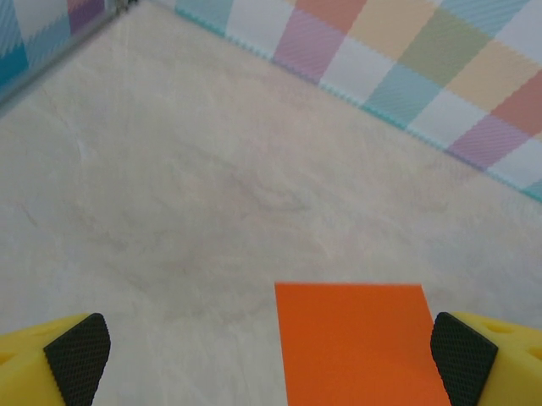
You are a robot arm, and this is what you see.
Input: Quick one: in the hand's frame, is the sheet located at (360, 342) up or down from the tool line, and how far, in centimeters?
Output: down: 19.8 centimeters
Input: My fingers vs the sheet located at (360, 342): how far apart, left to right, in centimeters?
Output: right: 9.4 centimeters
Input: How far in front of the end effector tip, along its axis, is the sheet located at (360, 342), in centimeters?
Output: approximately 16.9 centimeters
